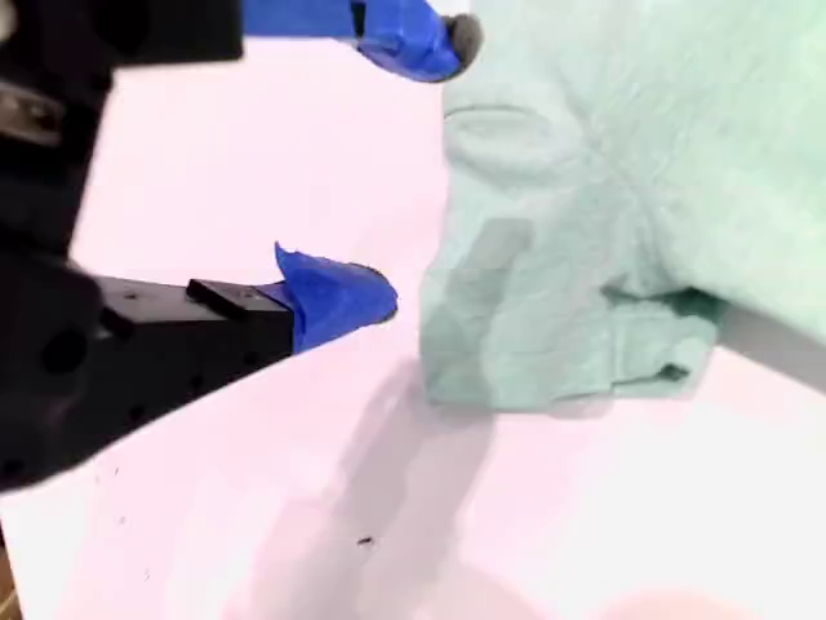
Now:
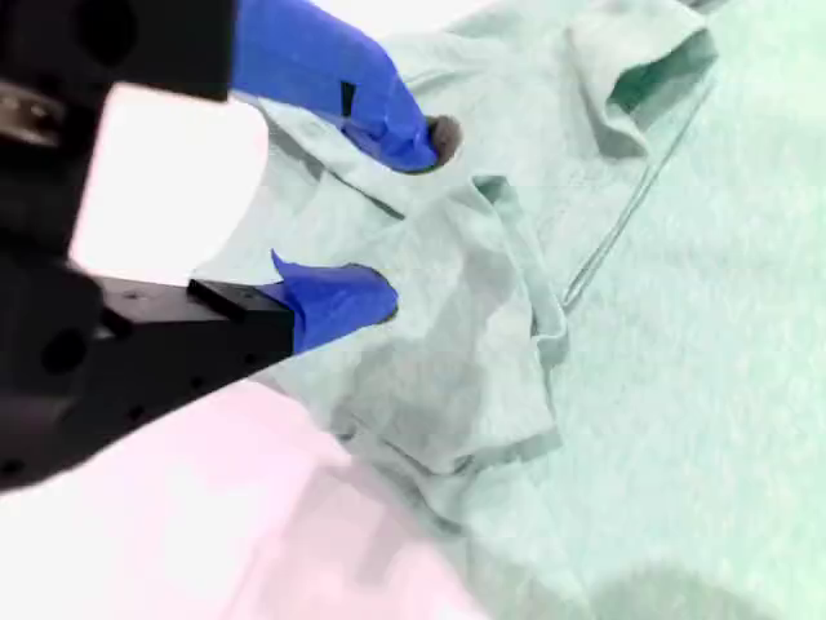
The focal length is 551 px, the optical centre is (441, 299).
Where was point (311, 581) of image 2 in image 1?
[497, 490]
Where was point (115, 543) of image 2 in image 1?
[256, 422]
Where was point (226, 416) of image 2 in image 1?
[412, 304]
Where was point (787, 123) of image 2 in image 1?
out of view
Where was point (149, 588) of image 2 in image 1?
[284, 472]
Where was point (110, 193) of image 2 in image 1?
[323, 105]
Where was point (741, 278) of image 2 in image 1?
out of view
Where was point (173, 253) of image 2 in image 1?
[380, 153]
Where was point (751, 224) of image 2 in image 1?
out of view
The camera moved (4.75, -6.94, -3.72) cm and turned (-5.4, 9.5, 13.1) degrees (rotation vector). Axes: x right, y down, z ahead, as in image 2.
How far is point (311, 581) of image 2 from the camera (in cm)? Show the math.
Same point in image 1: (497, 490)
Lens distortion: too large to triangulate
Depth ≈ 20.5 cm
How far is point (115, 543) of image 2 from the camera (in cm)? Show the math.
Same point in image 1: (256, 422)
Lens distortion: too large to triangulate
Depth ≈ 27.0 cm
